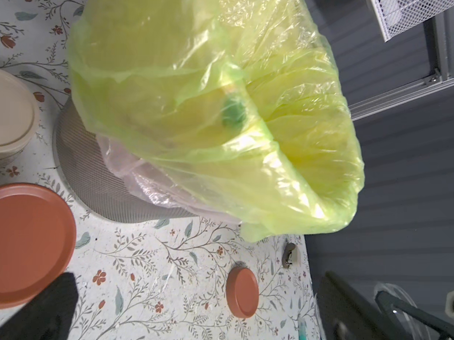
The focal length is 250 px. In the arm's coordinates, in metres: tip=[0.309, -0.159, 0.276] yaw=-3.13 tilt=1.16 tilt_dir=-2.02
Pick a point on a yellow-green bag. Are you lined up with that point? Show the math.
Yellow-green bag: at (204, 70)
Going straight down, the gripper lands at: (19, 285)
Gap right in the image ≈ -0.015 m, after correcting for the viewing angle (in raw pixels, the point is right of the landing spot)
Gap up in the image ≈ 0.080 m
Image right, in the arm's axes = (cos(yaw), sin(yaw)) = (cos(-3.13), sin(-3.13)) = (-1.000, -0.012)
Image up, in the arm's axes = (-sin(yaw), cos(yaw)) = (0.012, -1.000)
Move = gap right · image right + gap up · image up = -0.015 · (-1.000, -0.012) + 0.080 · (0.012, -1.000) = (0.016, -0.080) m
New position = tip + move = (0.309, -0.159) + (0.016, -0.080) = (0.325, -0.239) m
Distance to move = √(0.016² + (-0.080)²) = 0.082 m
Lined up (within 0.02 m)? 0.082 ≥ 0.02, so no
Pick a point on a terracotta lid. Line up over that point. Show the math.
Terracotta lid: at (7, 247)
Going straight down, the gripper lands at: (19, 285)
Gap right in the image ≈ -0.039 m
Gap up in the image ≈ 0.021 m
Image right, in the arm's axes = (cos(yaw), sin(yaw)) = (cos(-3.13), sin(-3.13)) = (-1.000, -0.012)
Image up, in the arm's axes = (-sin(yaw), cos(yaw)) = (0.012, -1.000)
Move = gap right · image right + gap up · image up = -0.039 · (-1.000, -0.012) + 0.021 · (0.012, -1.000) = (0.039, -0.021) m
New position = tip + move = (0.309, -0.159) + (0.039, -0.021) = (0.348, -0.180) m
Distance to move = √(0.039² + (-0.021)²) = 0.044 m
Lined up already (within 0.02 m)? 0.044 ≥ 0.02, so no
